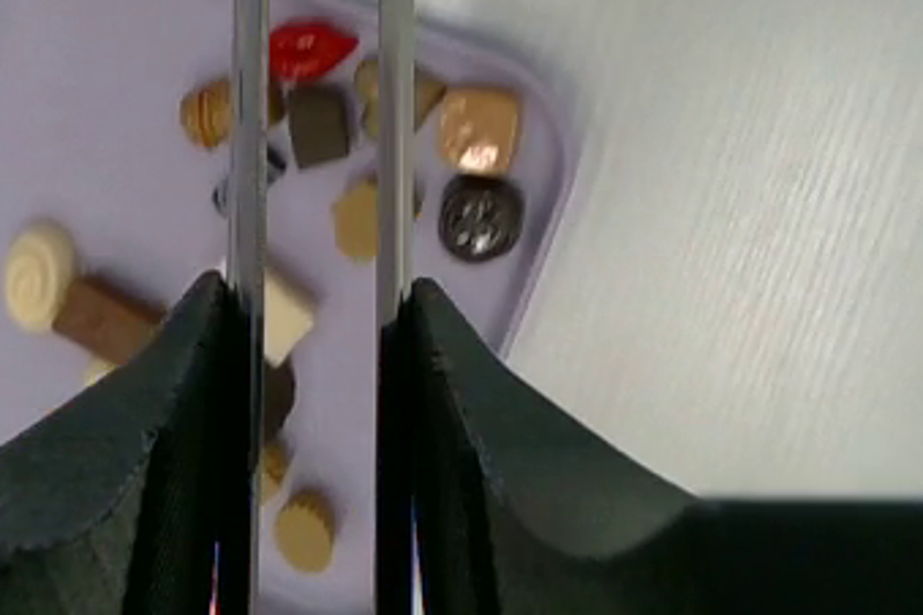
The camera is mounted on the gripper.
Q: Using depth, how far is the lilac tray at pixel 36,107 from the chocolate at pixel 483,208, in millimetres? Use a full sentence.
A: The estimated distance from the chocolate at pixel 483,208 to the lilac tray at pixel 36,107 is 155 mm.
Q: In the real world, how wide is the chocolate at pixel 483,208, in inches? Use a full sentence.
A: Side to side, the width of the chocolate at pixel 483,208 is about 1.0 in.
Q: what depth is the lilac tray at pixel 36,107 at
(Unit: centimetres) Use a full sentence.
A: The estimated depth of the lilac tray at pixel 36,107 from the camera is 36.2 cm.
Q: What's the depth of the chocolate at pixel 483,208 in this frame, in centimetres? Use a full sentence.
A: The distance between the lens and the chocolate at pixel 483,208 is 32.3 cm.
